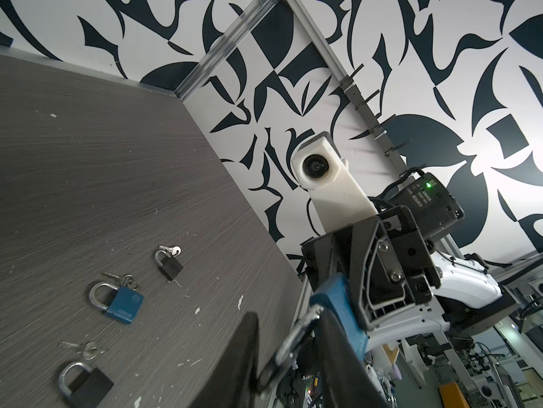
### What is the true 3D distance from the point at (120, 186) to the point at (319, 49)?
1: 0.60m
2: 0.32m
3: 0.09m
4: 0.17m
1

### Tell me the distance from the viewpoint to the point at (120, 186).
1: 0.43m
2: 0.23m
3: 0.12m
1

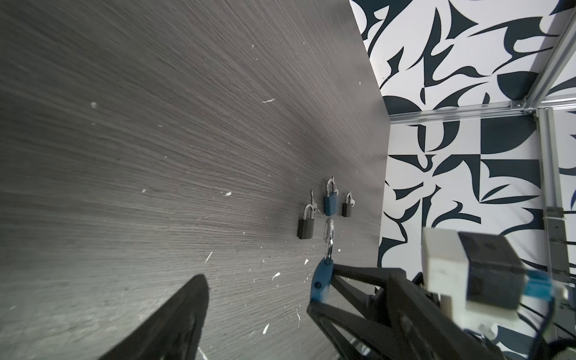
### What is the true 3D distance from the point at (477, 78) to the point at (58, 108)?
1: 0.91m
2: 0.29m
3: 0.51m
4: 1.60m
1

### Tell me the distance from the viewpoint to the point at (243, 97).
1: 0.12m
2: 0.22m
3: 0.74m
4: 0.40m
2

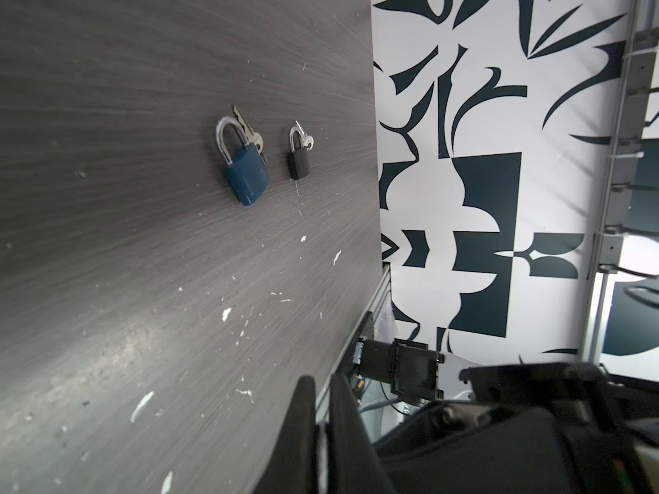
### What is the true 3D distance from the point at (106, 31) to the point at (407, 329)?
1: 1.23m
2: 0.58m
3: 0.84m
3

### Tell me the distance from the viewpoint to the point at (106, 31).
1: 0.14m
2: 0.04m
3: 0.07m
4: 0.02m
1

